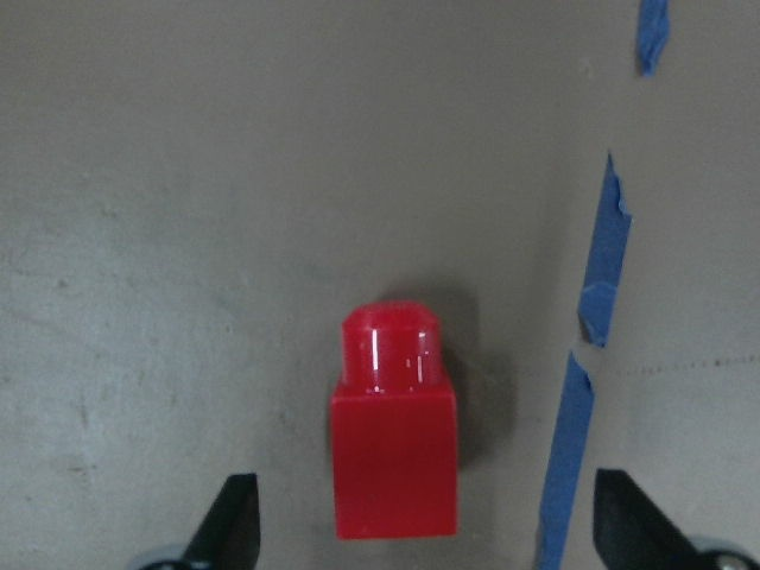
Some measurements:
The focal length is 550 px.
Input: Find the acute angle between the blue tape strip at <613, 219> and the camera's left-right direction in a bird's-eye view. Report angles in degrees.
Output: 82°
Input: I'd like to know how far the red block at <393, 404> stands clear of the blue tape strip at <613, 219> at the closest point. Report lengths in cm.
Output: 4.4 centimeters
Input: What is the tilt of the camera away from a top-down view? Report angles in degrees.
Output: 8°
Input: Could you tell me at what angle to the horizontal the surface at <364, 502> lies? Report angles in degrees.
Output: 1°
